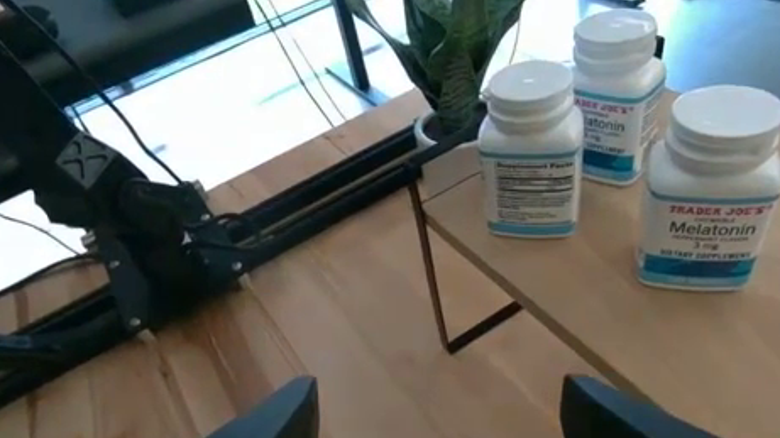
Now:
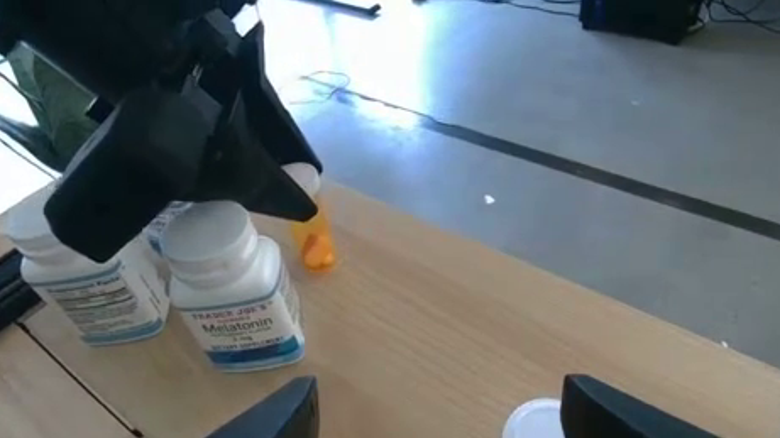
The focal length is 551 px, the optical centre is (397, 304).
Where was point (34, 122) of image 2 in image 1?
[403, 40]
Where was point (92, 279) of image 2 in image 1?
[548, 159]
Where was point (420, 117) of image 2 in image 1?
hidden
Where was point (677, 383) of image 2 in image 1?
out of view
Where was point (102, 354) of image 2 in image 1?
[507, 245]
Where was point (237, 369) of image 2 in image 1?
[670, 284]
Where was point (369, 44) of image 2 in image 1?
hidden
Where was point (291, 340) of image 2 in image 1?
[751, 261]
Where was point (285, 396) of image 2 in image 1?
on the gripper
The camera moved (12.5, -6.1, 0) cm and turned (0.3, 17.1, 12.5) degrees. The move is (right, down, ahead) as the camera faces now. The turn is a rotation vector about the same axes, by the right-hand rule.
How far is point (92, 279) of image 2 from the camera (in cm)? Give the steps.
Match in image 1: (548, 159)
Lens distortion: small
Corrected for the turn = (548, 159) rotated by (-0.3, -17.1, -12.5) degrees = (348, 155)
Shift in x = 348 − 92 = 256 px
Pixels from centre = 348 − 397 = -49 px
Depth = (focal length × move right − pixels from centre × move ahead) / shift = (551 × 12.5 − (-49) × 0) / 256 = (6887.5 − 0) / 256 = 6887.5 / 256 = 26.9 cm
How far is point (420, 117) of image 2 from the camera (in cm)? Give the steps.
Match in image 1: hidden, so can't triangulate
Depth by eye ≈ 217.3 cm
